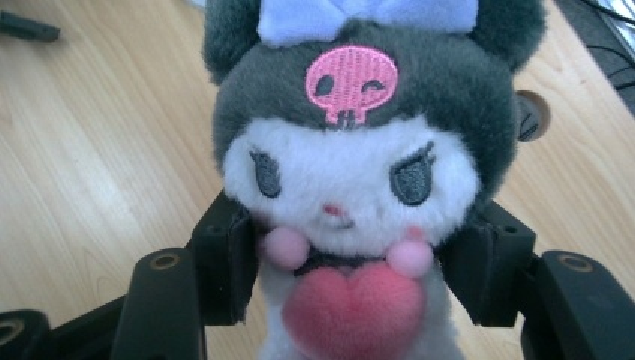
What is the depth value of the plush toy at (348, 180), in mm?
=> 71 mm
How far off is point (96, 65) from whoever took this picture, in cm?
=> 31.0 cm
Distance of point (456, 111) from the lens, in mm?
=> 67 mm
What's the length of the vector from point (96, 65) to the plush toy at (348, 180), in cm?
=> 34.1 cm
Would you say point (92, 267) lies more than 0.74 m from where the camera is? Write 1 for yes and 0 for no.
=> 0
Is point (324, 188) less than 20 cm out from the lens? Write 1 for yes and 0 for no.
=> 1
